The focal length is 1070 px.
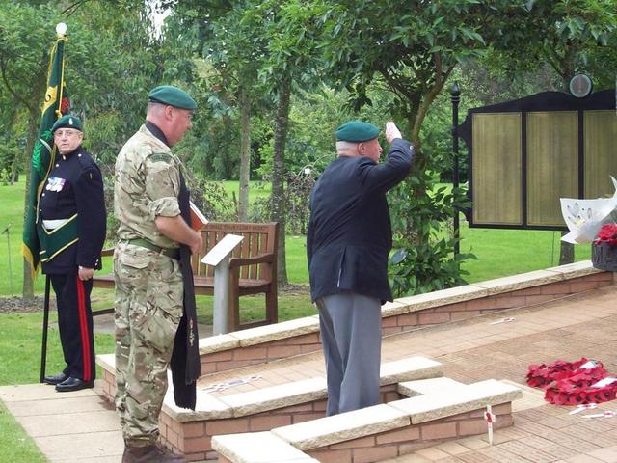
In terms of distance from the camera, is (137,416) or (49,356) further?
(49,356)

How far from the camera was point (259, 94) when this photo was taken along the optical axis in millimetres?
14336

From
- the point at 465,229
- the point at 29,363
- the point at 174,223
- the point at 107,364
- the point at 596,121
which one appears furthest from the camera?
the point at 465,229

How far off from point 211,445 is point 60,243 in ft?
8.98

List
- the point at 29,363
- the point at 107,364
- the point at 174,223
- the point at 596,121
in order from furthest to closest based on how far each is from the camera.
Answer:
1. the point at 596,121
2. the point at 29,363
3. the point at 107,364
4. the point at 174,223

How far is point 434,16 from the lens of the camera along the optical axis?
9547 mm

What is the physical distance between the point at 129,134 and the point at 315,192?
10918 mm

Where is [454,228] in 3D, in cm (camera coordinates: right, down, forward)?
(150, -3, 1101)

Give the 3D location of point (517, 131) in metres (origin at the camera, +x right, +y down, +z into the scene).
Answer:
(2.19, -1.05, 11.27)

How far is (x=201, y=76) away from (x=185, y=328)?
40.2 ft

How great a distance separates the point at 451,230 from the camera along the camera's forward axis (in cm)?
1243

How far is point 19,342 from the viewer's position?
10.4 metres

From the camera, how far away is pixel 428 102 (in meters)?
10.7

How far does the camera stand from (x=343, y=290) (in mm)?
5793

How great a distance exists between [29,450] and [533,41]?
6.74m

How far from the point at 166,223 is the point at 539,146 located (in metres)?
6.66

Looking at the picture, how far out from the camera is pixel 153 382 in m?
5.62

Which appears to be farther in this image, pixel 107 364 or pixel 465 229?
pixel 465 229

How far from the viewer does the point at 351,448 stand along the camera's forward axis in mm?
5488

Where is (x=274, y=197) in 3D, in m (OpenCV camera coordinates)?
(-0.48, -0.48, 15.13)

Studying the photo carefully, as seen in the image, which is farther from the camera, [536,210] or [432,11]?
[536,210]

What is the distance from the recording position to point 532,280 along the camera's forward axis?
954cm

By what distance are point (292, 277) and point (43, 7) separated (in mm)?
6778
